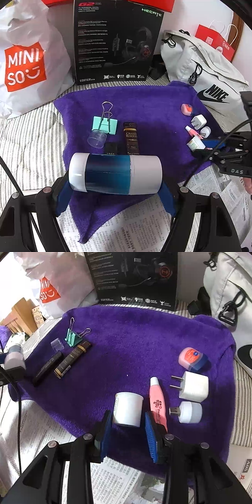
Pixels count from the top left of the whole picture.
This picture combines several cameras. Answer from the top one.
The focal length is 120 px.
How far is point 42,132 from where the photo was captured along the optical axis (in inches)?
7.46

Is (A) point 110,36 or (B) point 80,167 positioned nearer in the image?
(B) point 80,167

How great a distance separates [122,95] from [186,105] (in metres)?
0.164

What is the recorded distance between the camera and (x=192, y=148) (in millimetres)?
200

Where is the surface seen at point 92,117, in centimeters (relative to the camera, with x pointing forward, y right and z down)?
(21.9, -6.4, -1.7)

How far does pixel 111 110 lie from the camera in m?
0.242

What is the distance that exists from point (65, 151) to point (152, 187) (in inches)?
4.64

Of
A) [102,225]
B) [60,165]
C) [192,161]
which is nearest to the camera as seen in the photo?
[102,225]

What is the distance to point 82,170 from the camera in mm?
80

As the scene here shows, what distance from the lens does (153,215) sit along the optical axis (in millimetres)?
136

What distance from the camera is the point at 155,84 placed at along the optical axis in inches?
14.03

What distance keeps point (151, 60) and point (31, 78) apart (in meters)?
0.300

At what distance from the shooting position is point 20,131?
0.179 metres

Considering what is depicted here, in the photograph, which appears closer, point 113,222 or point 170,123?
point 113,222

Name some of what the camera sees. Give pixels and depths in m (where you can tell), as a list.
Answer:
- clear cap (97, 139)
- teal binder clip (105, 125): 0.202 m
- white Miniso bag (24, 64): 0.119 m
- cylinder (109, 174): 0.081 m
- grey Nike bag (210, 77)
- purple towel (156, 108): 0.270 m

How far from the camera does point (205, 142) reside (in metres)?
0.204

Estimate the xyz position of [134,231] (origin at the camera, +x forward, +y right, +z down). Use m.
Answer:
(0.118, 0.017, 0.146)

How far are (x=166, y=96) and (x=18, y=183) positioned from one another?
0.375 meters
